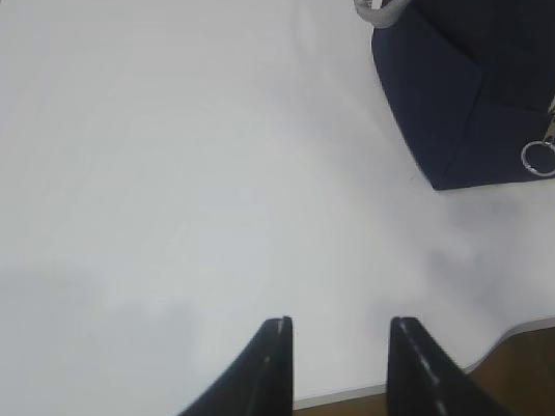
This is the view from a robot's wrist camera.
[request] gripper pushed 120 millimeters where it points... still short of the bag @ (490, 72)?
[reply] yep
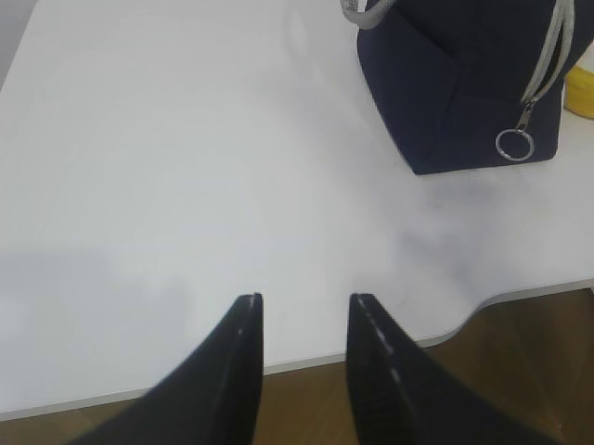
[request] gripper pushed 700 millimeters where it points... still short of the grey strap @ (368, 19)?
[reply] nope
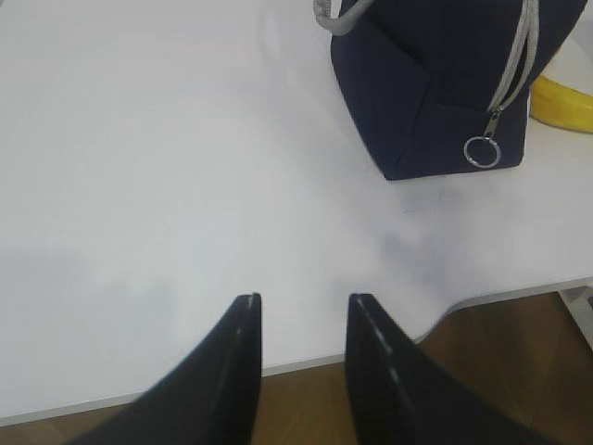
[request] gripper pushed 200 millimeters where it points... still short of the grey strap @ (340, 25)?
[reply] yep
